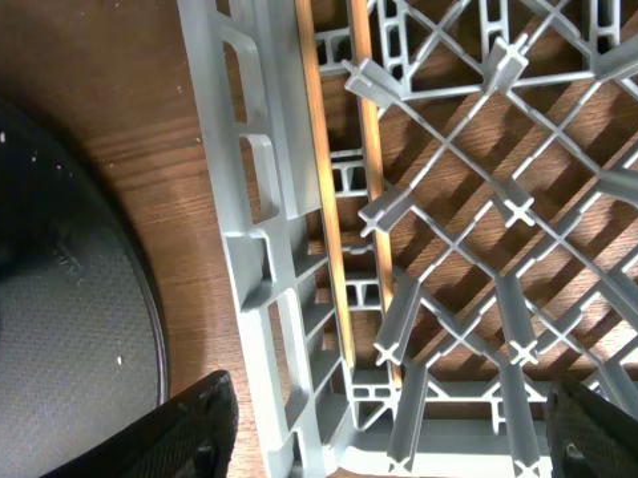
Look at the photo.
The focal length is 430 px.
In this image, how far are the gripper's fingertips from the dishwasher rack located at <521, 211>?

84 mm

